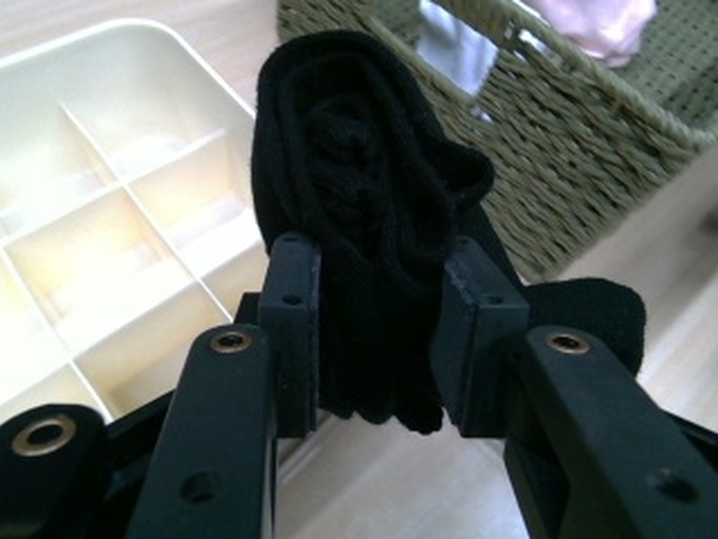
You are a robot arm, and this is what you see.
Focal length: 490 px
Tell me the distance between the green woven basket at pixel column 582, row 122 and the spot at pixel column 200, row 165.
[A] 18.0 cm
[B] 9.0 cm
[A]
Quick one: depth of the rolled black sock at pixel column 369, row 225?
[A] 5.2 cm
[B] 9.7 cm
[B]
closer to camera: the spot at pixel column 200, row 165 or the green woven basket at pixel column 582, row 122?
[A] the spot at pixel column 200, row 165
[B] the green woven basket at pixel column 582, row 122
[B]
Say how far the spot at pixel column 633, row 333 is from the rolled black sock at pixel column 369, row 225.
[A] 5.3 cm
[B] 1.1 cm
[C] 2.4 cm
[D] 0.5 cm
[A]
